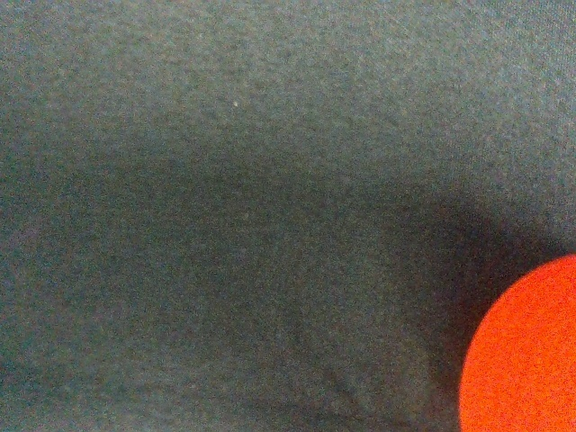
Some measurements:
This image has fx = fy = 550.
Checking: how far is pixel (238, 365) from my camera right now? Give it in inches. Leave out the unit.
Answer:
4.7
Please report the distance between the lens and pixel (467, 170). Give it in inches. Leave out the unit.
Answer:
4.6
What's the camera's distance to pixel (421, 375)? Give it in inches. Leave out the unit.
Answer:
4.7
